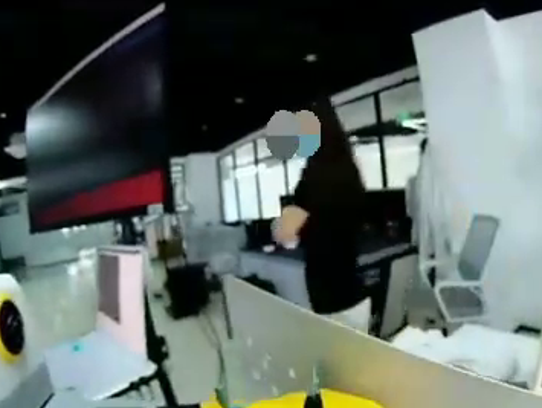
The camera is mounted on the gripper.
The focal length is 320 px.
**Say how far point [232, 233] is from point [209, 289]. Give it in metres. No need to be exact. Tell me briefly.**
Just about 1.2 meters.

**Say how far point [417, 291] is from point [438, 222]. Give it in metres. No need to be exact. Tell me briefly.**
Just about 0.6 meters.

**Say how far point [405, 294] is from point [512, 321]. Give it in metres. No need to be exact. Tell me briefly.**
Just about 0.9 meters.

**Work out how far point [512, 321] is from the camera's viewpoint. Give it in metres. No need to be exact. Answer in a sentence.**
That's 1.9 meters.

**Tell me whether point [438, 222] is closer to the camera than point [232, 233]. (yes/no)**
yes

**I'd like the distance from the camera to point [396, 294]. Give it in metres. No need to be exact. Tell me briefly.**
Close to 2.3 meters.

